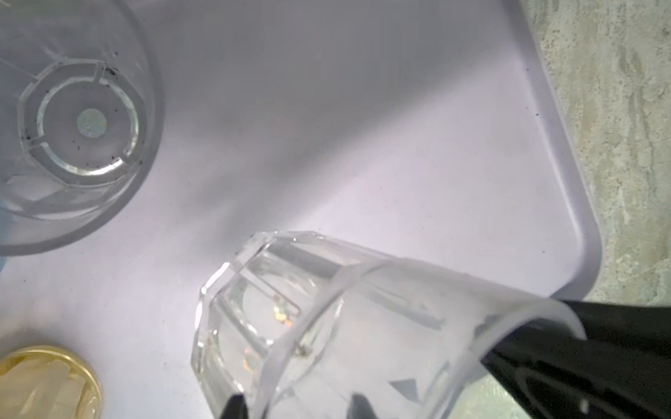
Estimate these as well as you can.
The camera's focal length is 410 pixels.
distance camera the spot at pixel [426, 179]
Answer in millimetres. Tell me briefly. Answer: Depth: 252 millimeters.
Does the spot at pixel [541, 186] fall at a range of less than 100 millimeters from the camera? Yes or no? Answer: No.
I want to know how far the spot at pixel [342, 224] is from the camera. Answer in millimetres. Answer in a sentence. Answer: I'd estimate 238 millimeters.
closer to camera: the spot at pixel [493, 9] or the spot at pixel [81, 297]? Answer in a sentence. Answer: I'd say the spot at pixel [81, 297].
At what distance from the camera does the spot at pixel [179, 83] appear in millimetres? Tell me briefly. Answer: Depth: 200 millimeters.
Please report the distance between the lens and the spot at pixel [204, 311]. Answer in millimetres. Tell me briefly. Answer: 217 millimeters from the camera.
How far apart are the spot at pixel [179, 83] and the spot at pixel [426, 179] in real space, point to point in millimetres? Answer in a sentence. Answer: My estimate is 150 millimeters.
